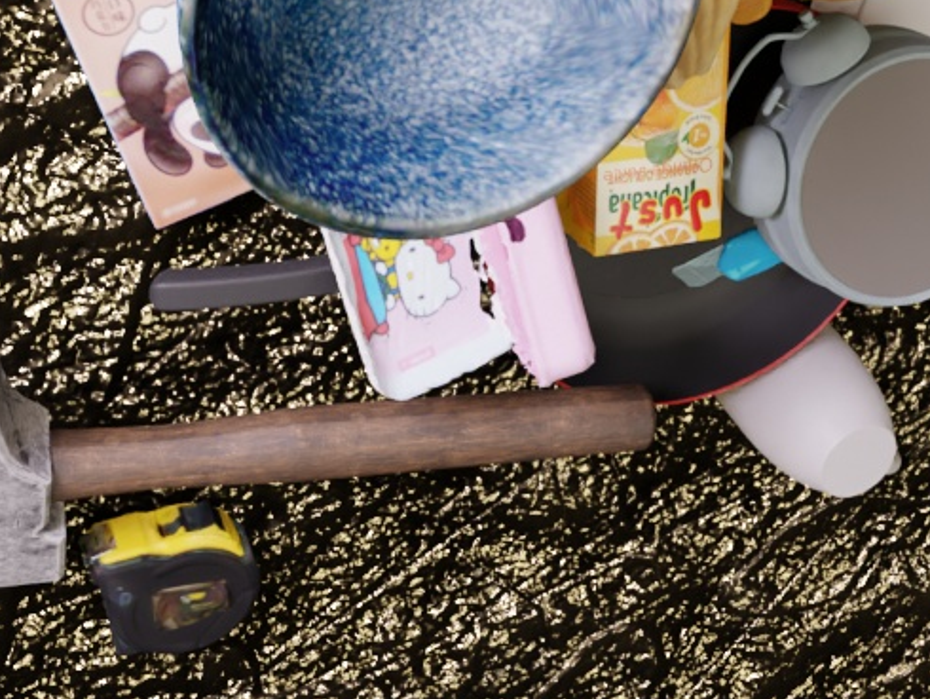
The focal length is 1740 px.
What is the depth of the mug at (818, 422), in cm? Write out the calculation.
Opposite edges: (779, 363), (863, 494)
True size ≈ 8.0 cm
Size in pixels = √((863 − 779)² + (494 − 363)²) = 156 px
Depth = focal length × true size ÷ size in pixels = 1740 × 8.0 ÷ 156 = 89.2 cm
